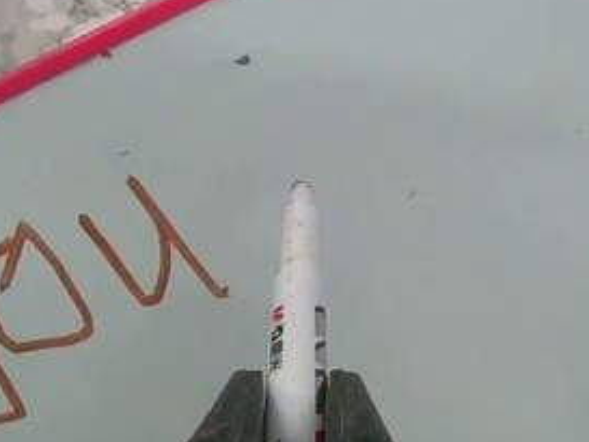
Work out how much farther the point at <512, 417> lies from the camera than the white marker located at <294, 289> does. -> 6.1 in farther.
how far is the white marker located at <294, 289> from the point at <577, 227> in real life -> They're about 6.5 in apart.
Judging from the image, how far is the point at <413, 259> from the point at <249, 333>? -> approx 2.3 in
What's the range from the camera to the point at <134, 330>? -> 10.5 in.
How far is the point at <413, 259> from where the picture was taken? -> 11.0 in.
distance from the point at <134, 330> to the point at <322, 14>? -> Around 4.4 in, point to point.
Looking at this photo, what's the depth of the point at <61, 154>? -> About 9.6 in.
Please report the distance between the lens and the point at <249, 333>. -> It's roughly 10.8 in from the lens.
